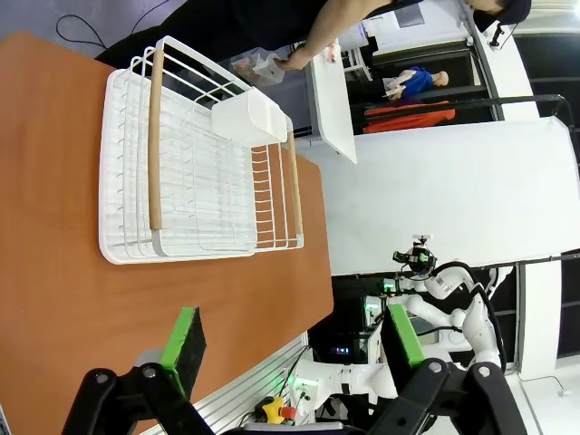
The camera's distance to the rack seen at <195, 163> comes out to 24.6 inches.
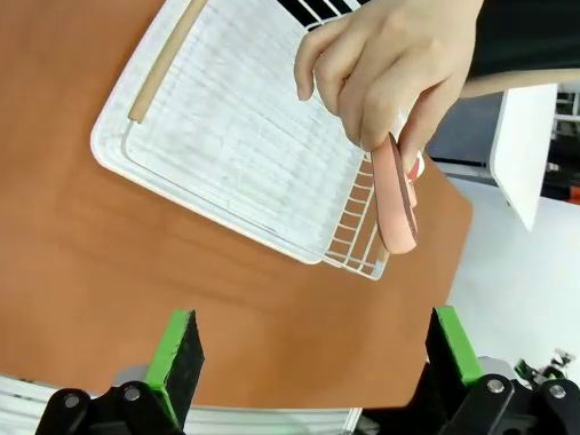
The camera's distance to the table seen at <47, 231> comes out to 15.9 inches.
